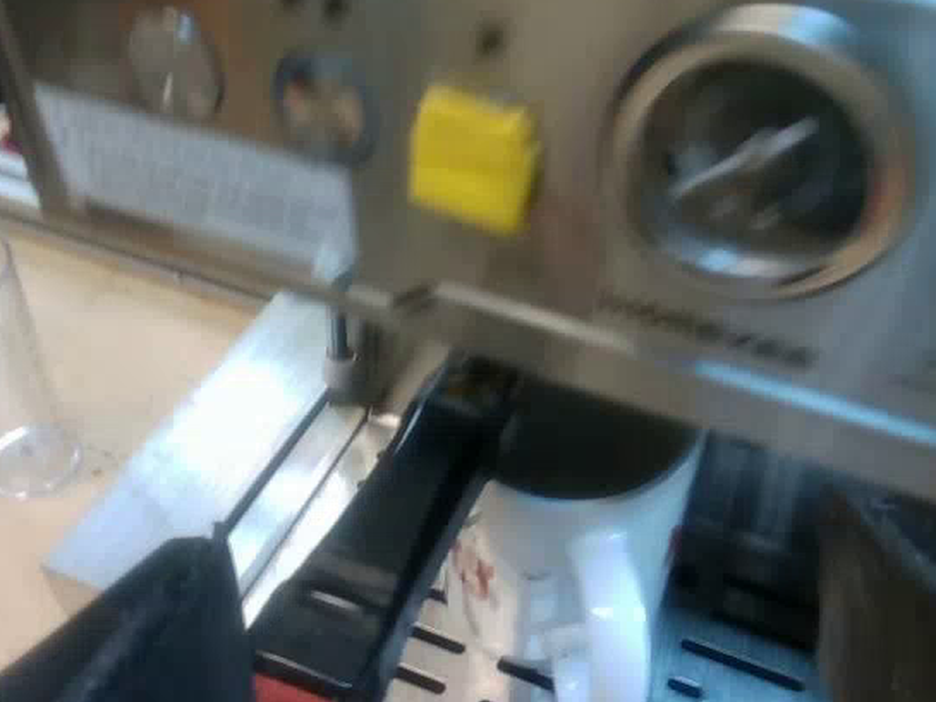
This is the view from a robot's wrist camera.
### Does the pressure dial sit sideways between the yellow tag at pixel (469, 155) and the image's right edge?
yes

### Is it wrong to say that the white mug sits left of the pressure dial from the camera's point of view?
no

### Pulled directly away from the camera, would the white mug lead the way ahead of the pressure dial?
yes

